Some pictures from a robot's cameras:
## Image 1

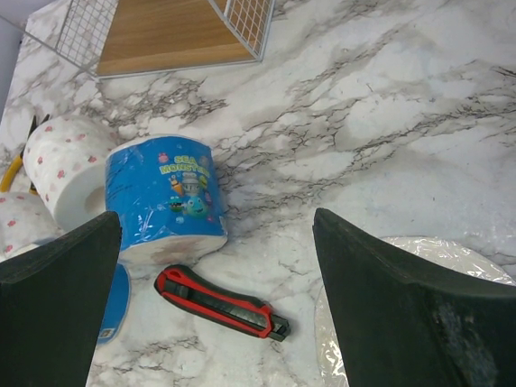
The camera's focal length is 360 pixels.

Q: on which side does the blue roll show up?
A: left
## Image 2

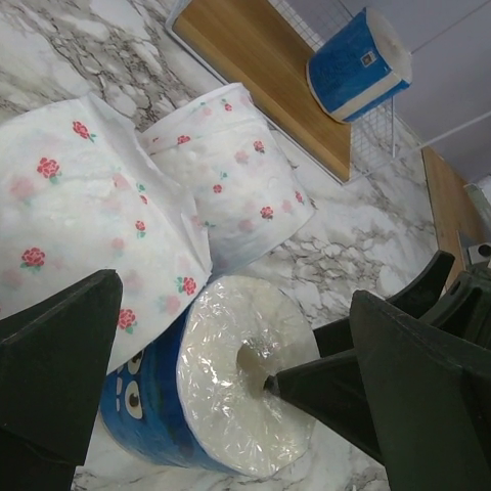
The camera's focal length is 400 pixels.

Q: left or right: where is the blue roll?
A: right
